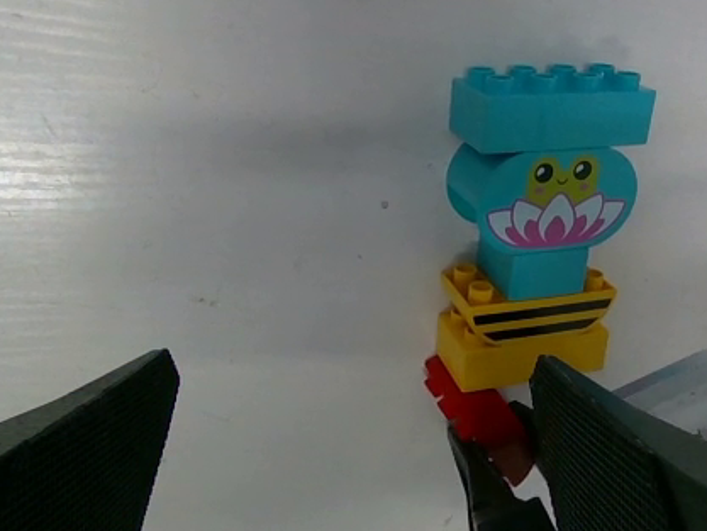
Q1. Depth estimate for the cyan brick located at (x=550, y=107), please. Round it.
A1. 21 cm

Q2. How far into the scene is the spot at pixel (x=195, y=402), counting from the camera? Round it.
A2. 27 cm

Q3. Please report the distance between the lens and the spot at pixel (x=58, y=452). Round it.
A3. 10 cm

